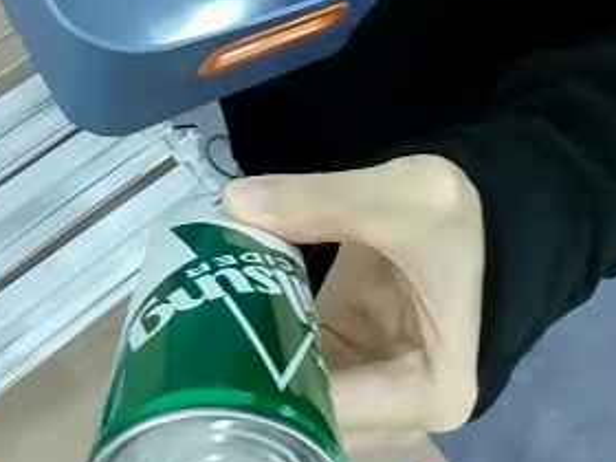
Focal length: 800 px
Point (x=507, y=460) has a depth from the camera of 1.641 m.
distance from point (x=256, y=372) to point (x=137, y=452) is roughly 0.029 m
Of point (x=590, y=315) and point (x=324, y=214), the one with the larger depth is point (x=590, y=315).
